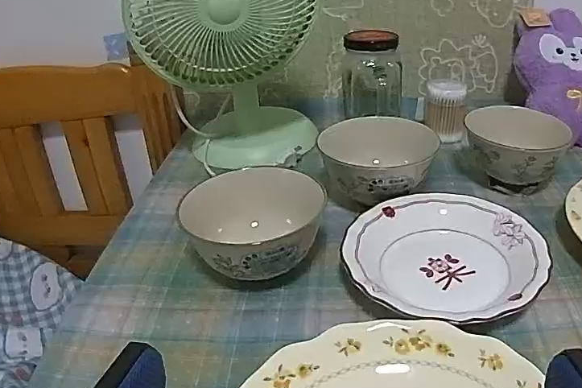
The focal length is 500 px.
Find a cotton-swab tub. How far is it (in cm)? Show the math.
Location: (446, 110)
Edges: (443, 139), (446, 79)
Span in pixels = √((446 − 443)² + (139 − 79)²) = 60 px
True span ≈ 8.1 cm
Depth = focal length × true span ÷ span in pixels = 500 × 8.1 ÷ 60 = 67.5 cm
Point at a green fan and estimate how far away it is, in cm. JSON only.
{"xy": [220, 26], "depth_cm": 47.0}
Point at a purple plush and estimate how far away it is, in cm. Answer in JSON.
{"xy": [567, 74], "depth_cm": 62.4}
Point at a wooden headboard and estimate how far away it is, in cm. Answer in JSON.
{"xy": [11, 138], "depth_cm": 76.0}
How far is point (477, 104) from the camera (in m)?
0.763
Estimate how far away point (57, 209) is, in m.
0.860
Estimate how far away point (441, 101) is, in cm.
63.3
